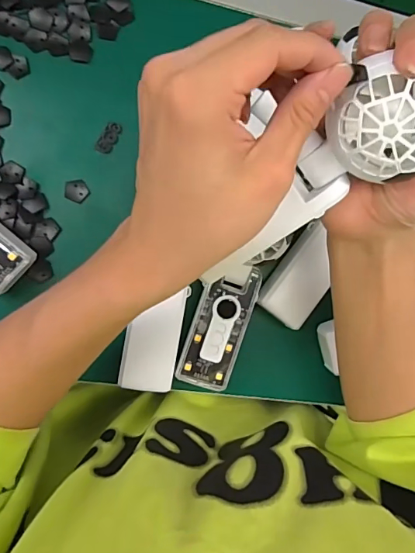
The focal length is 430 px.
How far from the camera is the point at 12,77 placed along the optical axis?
366 mm

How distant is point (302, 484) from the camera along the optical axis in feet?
0.900

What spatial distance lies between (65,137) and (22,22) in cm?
9.6

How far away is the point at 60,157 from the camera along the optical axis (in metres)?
0.377

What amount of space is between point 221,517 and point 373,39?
0.848 ft

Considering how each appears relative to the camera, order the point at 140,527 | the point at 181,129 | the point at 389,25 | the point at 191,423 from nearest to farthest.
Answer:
the point at 181,129 → the point at 389,25 → the point at 140,527 → the point at 191,423

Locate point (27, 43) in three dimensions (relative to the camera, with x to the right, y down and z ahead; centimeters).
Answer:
(-14.6, -19.4, 36.3)

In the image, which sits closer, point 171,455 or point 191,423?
point 171,455

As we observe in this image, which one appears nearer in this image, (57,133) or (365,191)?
(365,191)

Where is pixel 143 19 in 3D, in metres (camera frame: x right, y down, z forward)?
(-0.053, -0.226, 0.374)

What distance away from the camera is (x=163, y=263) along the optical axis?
0.685 ft

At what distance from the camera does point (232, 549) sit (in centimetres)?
22.0

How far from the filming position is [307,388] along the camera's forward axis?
15.94 inches

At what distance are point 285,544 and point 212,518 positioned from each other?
40mm

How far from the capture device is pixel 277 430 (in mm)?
329

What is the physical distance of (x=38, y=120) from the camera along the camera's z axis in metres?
0.371

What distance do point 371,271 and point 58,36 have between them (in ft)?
1.040

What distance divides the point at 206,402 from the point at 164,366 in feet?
0.206

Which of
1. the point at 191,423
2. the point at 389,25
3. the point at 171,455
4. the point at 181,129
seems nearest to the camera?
the point at 181,129

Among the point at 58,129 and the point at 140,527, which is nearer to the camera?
the point at 140,527

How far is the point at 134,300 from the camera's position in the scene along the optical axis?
0.221 metres

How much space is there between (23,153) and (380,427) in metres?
0.372

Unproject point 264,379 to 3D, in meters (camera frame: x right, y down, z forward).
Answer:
(0.056, 0.097, 0.412)
